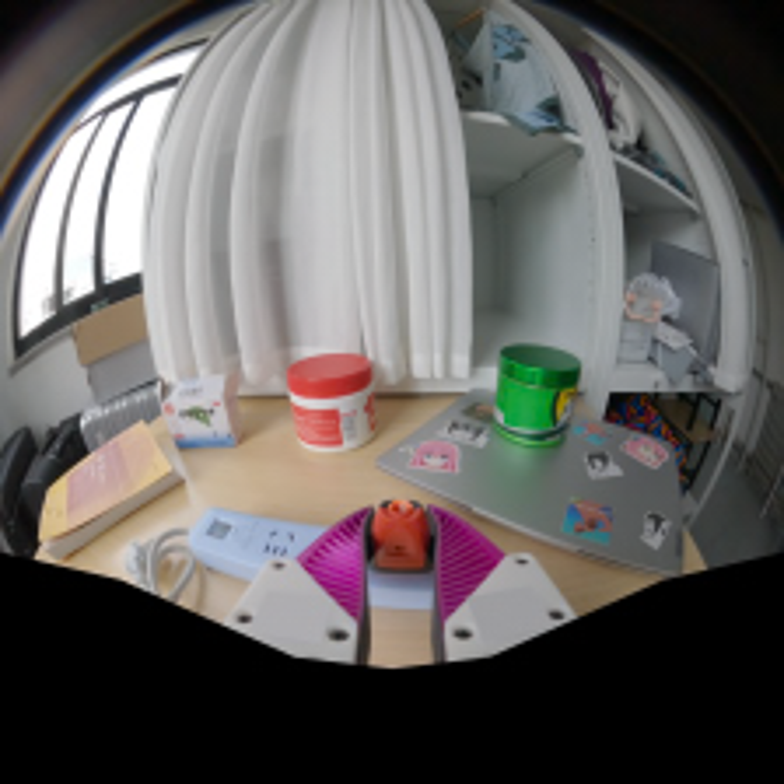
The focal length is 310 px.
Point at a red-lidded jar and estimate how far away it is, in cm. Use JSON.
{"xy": [330, 397], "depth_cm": 30.2}
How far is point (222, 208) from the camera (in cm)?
32.0
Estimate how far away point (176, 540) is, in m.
0.189
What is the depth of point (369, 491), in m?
0.272
